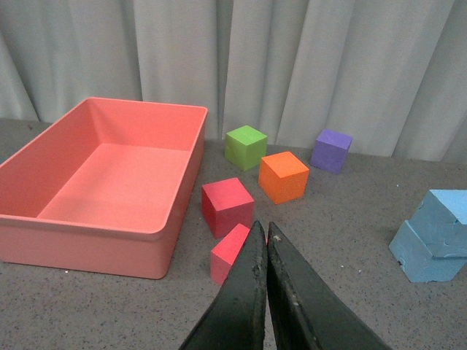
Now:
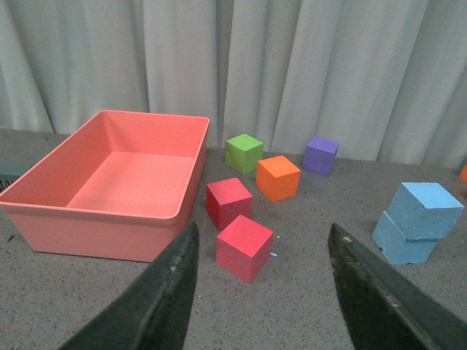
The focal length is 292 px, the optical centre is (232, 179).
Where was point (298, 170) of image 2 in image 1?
[306, 169]
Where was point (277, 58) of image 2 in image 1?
[285, 40]
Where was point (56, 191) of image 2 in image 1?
[31, 191]
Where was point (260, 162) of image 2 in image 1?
[263, 159]
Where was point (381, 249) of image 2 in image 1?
[400, 263]
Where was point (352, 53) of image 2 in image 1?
[371, 34]
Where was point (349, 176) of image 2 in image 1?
[363, 175]
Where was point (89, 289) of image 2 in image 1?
[63, 309]
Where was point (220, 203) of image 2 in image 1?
[217, 209]
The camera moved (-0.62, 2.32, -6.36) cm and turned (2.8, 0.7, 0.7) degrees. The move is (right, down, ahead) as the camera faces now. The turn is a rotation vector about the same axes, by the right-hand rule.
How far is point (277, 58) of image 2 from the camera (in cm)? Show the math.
Match in image 1: (285, 40)
Lens distortion: small
With the camera's turn undone = (285, 40) rotated by (-2.8, -0.7, -0.7) degrees = (279, 57)
Disparity in x = 279 − 277 = 2 px, too small to triangulate
Depth by eye ≈ 64.4 cm
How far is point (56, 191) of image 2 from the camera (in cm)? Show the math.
Match in image 1: (31, 191)
Lens distortion: small
With the camera's turn undone = (31, 191) rotated by (-2.8, -0.7, -0.7) degrees = (25, 208)
Disparity in x = 25 − 56 = -31 px
Pixels from centre = 25 − 232 = -207 px
Depth = (focal length × move right − pixels from centre × move ahead) / disparity = (292 × (-0.62) − (-207) × (-6.36)) / (-31) = (-181.04 − 1316.52) / (-31) = -1497.56 / (-31) = 48.3 cm
